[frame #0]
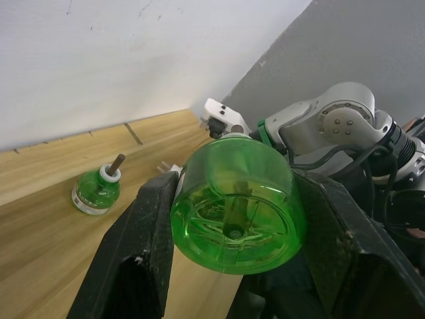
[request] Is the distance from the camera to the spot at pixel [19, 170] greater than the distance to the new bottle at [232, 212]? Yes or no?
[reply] yes
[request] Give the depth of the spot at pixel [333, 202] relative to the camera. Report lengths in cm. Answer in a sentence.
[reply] The z-distance from the camera to the spot at pixel [333, 202] is 6.8 centimeters.
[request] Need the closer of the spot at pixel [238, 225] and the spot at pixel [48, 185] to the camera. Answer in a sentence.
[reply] Comparing how far the spot at pixel [238, 225] and the spot at pixel [48, 185] are from the camera, the nearer is the spot at pixel [238, 225].
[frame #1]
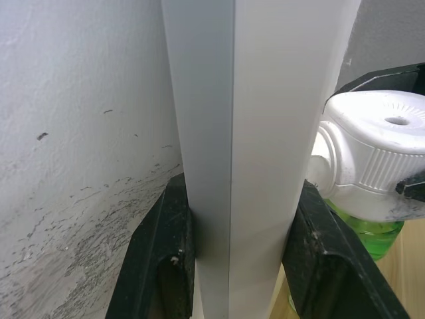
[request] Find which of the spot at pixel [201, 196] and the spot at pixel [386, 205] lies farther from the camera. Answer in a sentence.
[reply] Depth comparison of the spot at pixel [201, 196] and the spot at pixel [386, 205]: the farther is the spot at pixel [386, 205].
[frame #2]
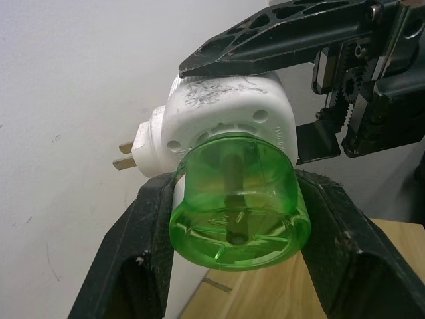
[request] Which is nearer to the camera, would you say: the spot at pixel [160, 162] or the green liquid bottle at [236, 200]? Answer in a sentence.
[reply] Out of the spot at pixel [160, 162] and the green liquid bottle at [236, 200], closest to the camera is the green liquid bottle at [236, 200].
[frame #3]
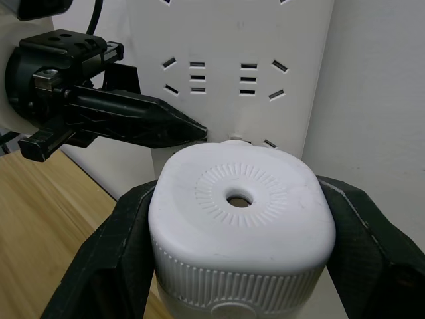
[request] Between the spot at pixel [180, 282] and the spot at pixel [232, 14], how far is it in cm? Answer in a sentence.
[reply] The direct distance between the spot at pixel [232, 14] and the spot at pixel [180, 282] works out to 10.3 centimeters.
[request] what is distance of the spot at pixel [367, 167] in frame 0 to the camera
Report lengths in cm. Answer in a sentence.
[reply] Along the camera's viewing axis, the spot at pixel [367, 167] in frame 0 is 29.1 centimeters out.
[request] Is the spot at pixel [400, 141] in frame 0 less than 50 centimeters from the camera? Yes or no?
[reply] yes
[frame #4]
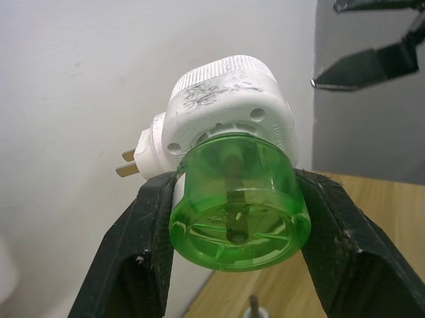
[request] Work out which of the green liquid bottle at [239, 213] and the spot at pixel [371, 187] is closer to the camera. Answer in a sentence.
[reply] Comparing the green liquid bottle at [239, 213] and the spot at pixel [371, 187], the smaller distance from the camera belongs to the green liquid bottle at [239, 213].
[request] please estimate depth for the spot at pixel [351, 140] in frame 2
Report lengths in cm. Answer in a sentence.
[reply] Relative to the camera, the spot at pixel [351, 140] in frame 2 sits at a depth of 11.3 centimeters.
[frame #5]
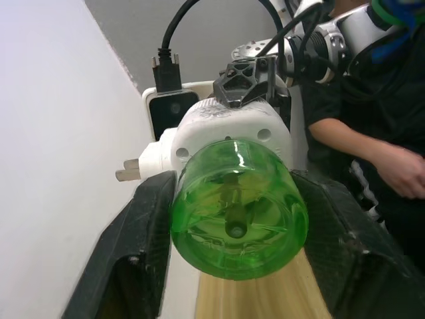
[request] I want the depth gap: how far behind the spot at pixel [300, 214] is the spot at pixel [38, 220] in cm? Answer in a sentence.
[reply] Compared with the spot at pixel [300, 214], the spot at pixel [38, 220] is farther from the lens by 18.4 centimeters.
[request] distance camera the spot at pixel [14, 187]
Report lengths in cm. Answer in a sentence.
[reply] The z-distance from the camera to the spot at pixel [14, 187] is 25.4 centimeters.
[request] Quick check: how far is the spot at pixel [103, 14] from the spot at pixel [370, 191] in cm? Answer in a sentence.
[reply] The straight-line distance between the spot at pixel [103, 14] and the spot at pixel [370, 191] is 86.0 centimeters.
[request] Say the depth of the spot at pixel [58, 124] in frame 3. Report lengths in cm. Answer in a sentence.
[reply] The camera depth at the spot at pixel [58, 124] in frame 3 is 13.5 centimeters.
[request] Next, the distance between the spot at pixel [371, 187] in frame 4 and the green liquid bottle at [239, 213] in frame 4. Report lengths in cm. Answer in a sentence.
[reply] Between the spot at pixel [371, 187] in frame 4 and the green liquid bottle at [239, 213] in frame 4, the distance is 47.1 centimeters.
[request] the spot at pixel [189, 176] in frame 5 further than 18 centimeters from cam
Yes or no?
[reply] no
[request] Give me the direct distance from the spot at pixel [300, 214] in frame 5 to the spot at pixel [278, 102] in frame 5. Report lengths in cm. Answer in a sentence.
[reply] Measured point to point, the spot at pixel [300, 214] in frame 5 and the spot at pixel [278, 102] in frame 5 are 11.5 centimeters apart.
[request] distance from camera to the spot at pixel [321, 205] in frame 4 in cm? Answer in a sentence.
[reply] From where the picture was taken, the spot at pixel [321, 205] in frame 4 is about 7.0 centimeters away.
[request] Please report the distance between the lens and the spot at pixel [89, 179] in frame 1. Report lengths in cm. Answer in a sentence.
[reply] The z-distance from the camera to the spot at pixel [89, 179] in frame 1 is 8.5 centimeters.
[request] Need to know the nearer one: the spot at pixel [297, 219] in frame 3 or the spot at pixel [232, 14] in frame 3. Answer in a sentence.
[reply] Of the spot at pixel [232, 14] in frame 3 and the spot at pixel [297, 219] in frame 3, the one nearer the lens is the spot at pixel [297, 219] in frame 3.
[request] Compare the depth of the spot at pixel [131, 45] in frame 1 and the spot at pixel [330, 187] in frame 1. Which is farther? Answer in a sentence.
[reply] Of the two, the spot at pixel [131, 45] in frame 1 and the spot at pixel [330, 187] in frame 1, the farther is the spot at pixel [330, 187] in frame 1.
